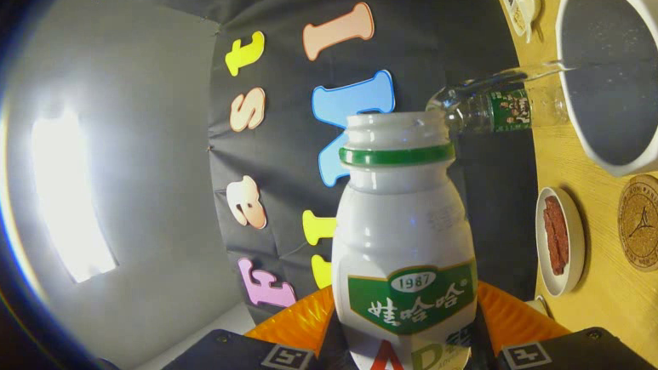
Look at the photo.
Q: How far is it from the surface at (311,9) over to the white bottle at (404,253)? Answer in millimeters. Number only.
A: 1082
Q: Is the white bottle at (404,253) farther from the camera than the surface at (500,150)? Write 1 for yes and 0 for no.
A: 0
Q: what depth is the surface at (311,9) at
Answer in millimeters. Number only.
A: 848
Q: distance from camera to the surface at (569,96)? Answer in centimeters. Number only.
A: 7.4
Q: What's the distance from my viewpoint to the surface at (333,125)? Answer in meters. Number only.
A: 0.837
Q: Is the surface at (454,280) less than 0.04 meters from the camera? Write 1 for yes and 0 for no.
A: 0
